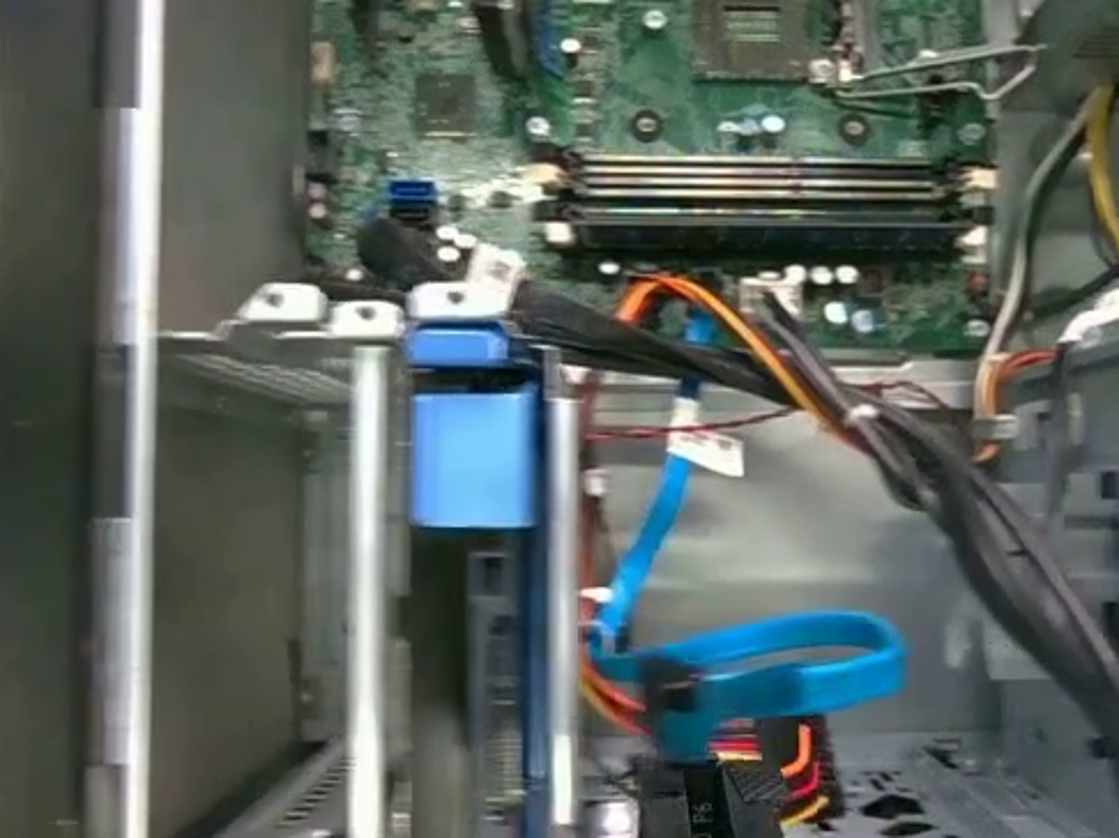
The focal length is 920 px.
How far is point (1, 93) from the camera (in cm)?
16.2
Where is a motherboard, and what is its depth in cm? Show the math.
Position in the image: (731, 84)
Edges: (311, 120), (988, 120)
Apparent size = 988 - 311 = 677 px
True size: about 24.2 cm
Depth = focal length * true size / apparent size = 920 * 24.2 / 677 = 32.9 cm
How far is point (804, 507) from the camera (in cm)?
34.0
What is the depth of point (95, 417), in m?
0.162
